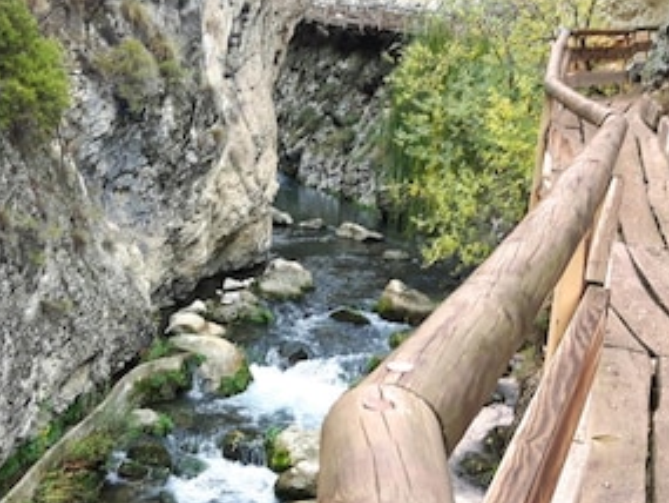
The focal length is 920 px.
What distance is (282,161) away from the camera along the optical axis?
111ft

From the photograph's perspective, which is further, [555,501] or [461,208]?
[461,208]

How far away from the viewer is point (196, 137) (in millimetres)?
15441

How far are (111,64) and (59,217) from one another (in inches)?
122

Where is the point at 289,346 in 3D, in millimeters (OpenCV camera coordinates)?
(-726, 1493, 14572)

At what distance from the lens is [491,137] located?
49.7 feet

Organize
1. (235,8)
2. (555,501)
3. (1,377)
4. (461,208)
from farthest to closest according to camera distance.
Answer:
(235,8) > (461,208) > (1,377) > (555,501)

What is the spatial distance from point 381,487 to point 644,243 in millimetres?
5701

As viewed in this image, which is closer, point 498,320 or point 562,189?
point 498,320

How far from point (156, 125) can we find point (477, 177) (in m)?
5.60

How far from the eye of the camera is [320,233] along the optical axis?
24.1 m

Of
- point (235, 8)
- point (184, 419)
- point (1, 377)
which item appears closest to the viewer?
point (1, 377)

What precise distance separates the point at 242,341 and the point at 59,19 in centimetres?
580

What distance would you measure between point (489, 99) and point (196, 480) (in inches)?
352

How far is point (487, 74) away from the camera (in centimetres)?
1755

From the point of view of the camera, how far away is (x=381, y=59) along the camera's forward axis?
108ft

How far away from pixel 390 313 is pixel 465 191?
2583 millimetres

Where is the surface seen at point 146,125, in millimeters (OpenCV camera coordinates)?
(-2921, -1955, 14021)

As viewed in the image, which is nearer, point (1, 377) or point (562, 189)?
point (562, 189)

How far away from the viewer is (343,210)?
28064mm

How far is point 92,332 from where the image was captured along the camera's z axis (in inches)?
439

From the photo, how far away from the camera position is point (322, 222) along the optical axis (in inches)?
1014

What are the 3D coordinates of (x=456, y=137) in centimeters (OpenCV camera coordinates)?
(231, -221, 1816)
